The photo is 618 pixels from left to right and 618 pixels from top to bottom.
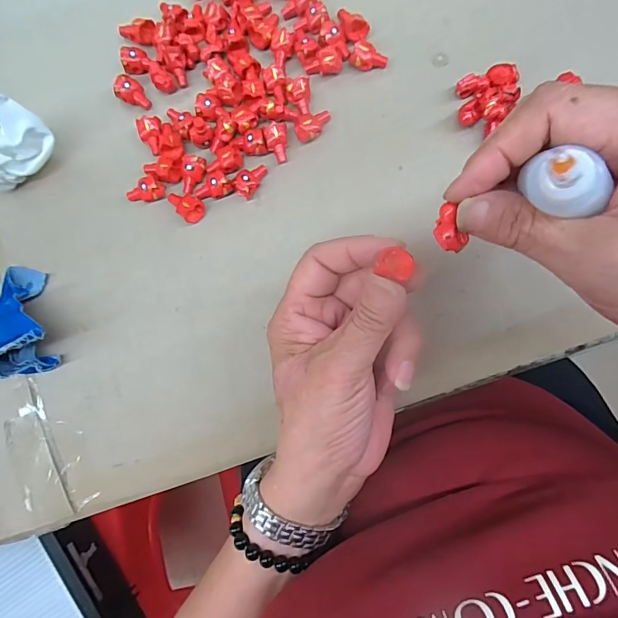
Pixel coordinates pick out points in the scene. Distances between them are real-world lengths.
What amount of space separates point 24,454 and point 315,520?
0.700ft

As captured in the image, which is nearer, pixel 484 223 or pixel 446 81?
pixel 484 223

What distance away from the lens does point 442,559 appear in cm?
18.4

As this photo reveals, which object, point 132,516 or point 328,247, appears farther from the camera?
point 132,516

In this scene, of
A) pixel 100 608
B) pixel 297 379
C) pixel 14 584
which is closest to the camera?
pixel 297 379

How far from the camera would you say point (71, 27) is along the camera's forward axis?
12.45 inches

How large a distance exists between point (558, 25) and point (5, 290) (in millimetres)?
420

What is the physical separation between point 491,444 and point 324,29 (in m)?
0.298

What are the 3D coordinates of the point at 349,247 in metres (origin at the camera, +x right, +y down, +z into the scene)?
(0.020, -0.029, 0.204)

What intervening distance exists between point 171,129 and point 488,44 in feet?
0.744

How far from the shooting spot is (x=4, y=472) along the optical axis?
0.967 ft

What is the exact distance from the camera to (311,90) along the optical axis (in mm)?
300

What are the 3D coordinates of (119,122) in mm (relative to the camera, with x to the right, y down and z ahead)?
(-137, -135, 309)

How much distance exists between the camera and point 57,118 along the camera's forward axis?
1.019ft

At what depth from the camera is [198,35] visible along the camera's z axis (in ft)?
0.995

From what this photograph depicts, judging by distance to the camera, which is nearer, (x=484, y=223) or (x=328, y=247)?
(x=484, y=223)

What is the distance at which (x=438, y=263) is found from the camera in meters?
0.284

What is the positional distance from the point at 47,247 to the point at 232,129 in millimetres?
155

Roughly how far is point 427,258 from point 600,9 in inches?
8.10

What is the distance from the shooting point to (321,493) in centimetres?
21.2

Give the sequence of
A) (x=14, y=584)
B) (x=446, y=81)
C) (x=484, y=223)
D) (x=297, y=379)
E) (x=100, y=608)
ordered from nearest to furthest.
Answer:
(x=484, y=223) < (x=297, y=379) < (x=446, y=81) < (x=100, y=608) < (x=14, y=584)

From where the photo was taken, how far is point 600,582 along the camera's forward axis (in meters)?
0.159

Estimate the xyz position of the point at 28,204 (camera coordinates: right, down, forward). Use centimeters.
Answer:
(-20.1, -7.5, 30.6)
